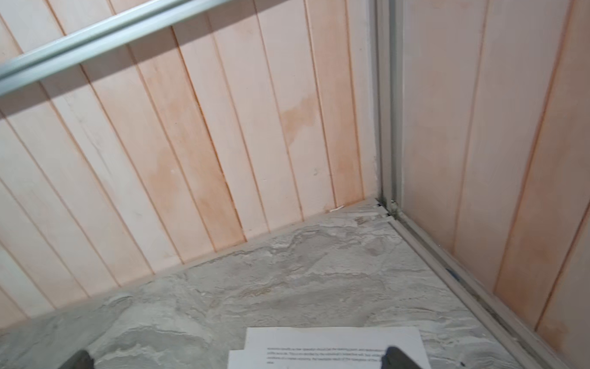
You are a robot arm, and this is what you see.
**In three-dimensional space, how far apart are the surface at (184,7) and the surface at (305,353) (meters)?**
about 0.435 meters

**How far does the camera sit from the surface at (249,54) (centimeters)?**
about 44.2 centimeters

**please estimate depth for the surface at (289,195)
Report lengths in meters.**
about 0.558 meters

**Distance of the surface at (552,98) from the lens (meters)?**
about 0.310 meters

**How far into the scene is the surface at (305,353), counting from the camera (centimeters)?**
about 36.0 centimeters

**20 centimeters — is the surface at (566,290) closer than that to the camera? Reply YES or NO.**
NO

